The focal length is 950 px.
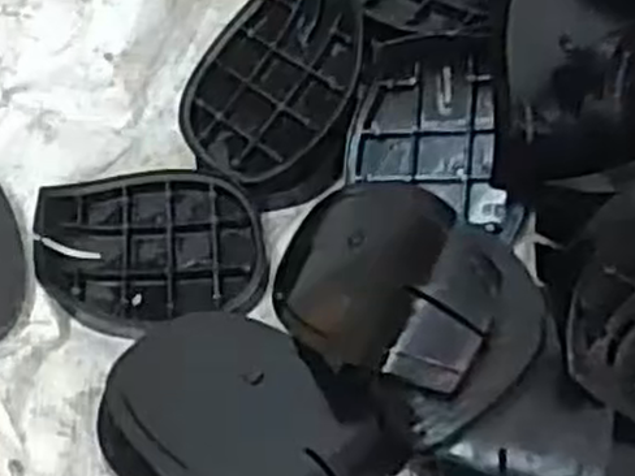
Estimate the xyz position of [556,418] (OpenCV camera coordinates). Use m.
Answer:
(0.102, 0.078, 0.462)

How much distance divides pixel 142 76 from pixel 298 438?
0.245m

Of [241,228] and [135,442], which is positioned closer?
[135,442]

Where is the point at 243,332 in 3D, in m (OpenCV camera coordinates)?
(-0.038, 0.046, 0.478)

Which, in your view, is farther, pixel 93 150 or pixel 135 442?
pixel 93 150

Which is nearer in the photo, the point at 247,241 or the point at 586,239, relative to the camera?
the point at 586,239

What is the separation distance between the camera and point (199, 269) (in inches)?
19.48

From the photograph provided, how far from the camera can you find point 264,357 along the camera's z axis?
0.470 meters

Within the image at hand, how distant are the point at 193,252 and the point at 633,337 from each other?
0.207 meters

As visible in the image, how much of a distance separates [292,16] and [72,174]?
0.508 ft

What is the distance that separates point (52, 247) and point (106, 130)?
0.320 feet

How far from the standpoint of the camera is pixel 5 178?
51.6 cm

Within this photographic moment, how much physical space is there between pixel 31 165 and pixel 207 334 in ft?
0.466

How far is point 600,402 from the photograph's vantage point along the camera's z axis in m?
0.453

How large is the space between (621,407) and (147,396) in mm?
211

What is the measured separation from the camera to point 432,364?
16.88 inches

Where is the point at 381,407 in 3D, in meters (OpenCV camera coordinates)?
(0.026, 0.074, 0.447)

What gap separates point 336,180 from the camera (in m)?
0.528

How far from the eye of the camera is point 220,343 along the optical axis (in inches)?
18.74

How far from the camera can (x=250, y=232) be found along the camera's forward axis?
50.1 cm

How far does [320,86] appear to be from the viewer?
0.527 metres
